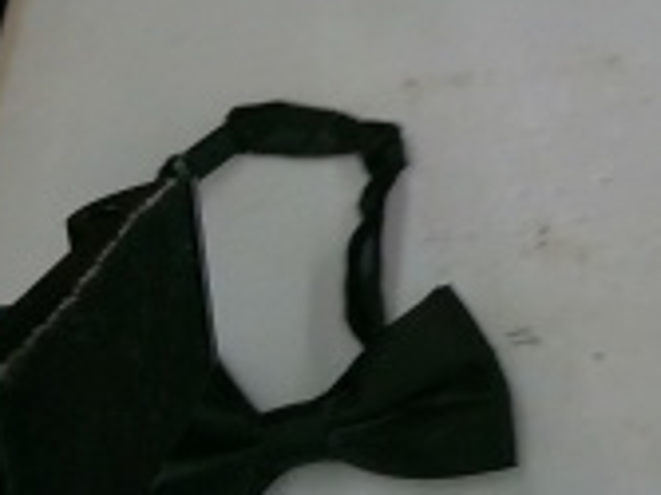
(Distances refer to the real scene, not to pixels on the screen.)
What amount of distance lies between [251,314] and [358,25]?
116 millimetres

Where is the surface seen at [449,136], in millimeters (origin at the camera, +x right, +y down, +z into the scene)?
(38, -36, 273)

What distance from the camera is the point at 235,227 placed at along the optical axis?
0.267 m

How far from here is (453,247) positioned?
25.2 cm

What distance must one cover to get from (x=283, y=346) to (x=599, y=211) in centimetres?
10.0

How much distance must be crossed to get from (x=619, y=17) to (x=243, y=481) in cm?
19.8

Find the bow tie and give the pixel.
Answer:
(366,405)

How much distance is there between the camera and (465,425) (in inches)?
8.31

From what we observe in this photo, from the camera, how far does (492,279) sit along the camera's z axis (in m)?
0.245

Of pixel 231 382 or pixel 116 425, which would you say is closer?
pixel 116 425

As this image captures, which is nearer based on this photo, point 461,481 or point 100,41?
point 461,481

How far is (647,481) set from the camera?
209 mm

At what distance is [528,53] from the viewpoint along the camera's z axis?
0.288 metres

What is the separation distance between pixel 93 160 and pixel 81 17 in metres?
0.069

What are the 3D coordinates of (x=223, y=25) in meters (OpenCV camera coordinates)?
(-0.037, -0.080, 0.314)

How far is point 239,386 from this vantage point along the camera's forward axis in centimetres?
23.9

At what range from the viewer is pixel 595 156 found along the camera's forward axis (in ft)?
0.858

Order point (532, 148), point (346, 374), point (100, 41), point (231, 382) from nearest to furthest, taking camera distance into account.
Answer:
point (346, 374) < point (231, 382) < point (532, 148) < point (100, 41)
